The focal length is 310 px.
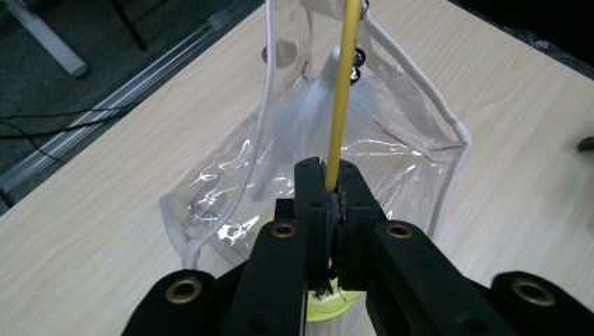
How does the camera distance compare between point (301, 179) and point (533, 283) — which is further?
point (301, 179)

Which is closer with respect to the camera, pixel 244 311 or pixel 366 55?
pixel 244 311

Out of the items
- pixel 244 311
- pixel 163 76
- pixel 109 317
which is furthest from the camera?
pixel 163 76

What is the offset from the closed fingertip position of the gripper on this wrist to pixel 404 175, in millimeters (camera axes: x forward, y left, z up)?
(255, -120, -2)

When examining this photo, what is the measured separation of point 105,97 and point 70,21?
1.446 ft

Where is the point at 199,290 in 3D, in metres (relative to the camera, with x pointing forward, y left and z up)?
(0.058, 0.019, -0.024)

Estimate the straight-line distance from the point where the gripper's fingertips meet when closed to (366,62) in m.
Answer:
0.18

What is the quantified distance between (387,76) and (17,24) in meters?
1.70

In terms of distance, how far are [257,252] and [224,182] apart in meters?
0.31

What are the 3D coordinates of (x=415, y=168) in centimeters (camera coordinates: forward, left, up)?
(37.1, -14.4, 0.0)

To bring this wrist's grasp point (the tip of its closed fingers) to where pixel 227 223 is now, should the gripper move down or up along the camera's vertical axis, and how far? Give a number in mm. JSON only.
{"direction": "down", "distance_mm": 55}

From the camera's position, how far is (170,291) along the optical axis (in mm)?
58

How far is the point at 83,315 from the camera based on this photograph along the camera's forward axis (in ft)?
1.03

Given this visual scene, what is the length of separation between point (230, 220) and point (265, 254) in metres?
0.29

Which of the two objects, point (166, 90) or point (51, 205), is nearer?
point (51, 205)

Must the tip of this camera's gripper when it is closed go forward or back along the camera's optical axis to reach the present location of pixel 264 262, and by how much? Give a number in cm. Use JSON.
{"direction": "back", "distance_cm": 5.1}

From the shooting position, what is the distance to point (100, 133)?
1.09 m

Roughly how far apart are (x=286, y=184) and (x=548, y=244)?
30.3 cm

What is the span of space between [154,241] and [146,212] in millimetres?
37

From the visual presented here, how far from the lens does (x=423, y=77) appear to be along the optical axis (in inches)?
7.23

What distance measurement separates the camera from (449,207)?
0.35 m

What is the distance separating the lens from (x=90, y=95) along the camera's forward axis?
1149 mm

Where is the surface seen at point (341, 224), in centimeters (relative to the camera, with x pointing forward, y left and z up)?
(8.9, -1.3, -1.6)

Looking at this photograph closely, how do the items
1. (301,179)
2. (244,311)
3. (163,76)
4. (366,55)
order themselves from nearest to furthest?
(244,311) < (301,179) < (366,55) < (163,76)

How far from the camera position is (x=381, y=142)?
0.38 meters

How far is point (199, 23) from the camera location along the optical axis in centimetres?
127.4

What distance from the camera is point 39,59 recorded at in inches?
47.58
